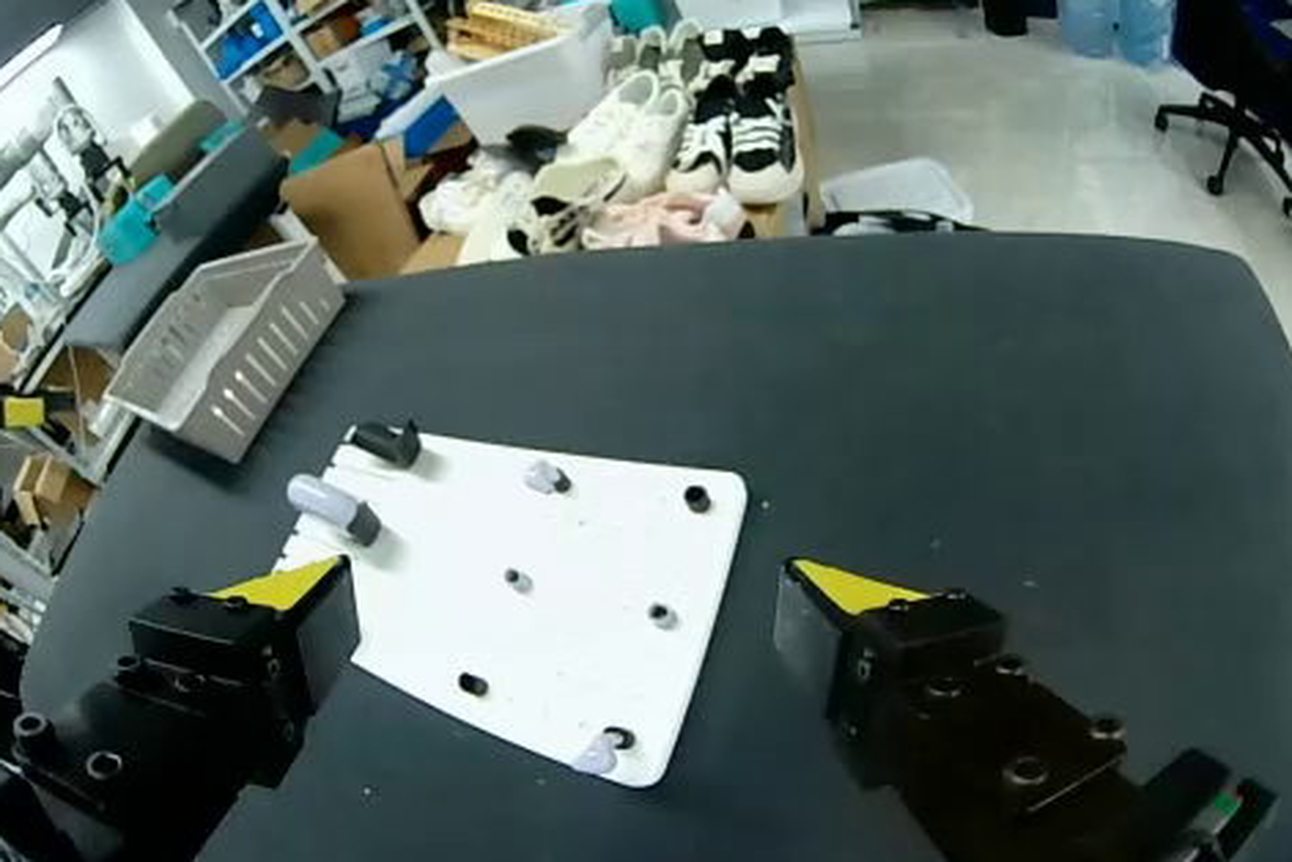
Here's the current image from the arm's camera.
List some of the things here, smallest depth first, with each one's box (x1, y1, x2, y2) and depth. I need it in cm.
1. white pegboard: [277, 434, 746, 788], 27.2 cm
2. gray plastic basket: [107, 244, 346, 461], 54.8 cm
3. black and white sneaker: [727, 91, 804, 206], 77.6 cm
4. white sneaker: [505, 156, 625, 255], 81.7 cm
5. black and white sneaker: [667, 77, 738, 195], 84.3 cm
6. white sneaker: [612, 88, 691, 200], 91.5 cm
7. white sneaker: [562, 71, 661, 159], 95.7 cm
8. cardboard box: [283, 145, 420, 280], 159.1 cm
9. cardboard box: [304, 11, 359, 58], 328.0 cm

